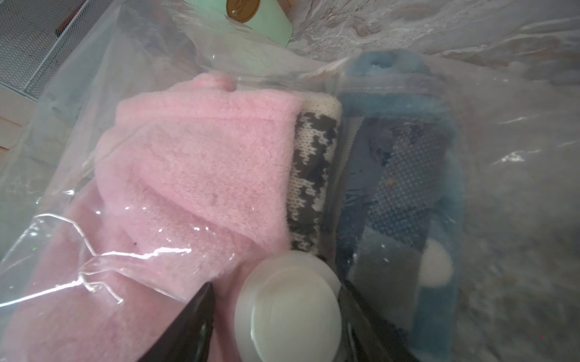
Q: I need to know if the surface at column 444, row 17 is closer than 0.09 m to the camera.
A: No.
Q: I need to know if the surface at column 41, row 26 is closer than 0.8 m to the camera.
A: Yes.
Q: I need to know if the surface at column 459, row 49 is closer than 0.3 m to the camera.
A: Yes.
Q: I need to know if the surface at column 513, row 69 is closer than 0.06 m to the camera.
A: No.
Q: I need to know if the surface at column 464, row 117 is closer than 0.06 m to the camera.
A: No.
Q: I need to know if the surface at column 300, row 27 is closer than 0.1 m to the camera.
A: No.
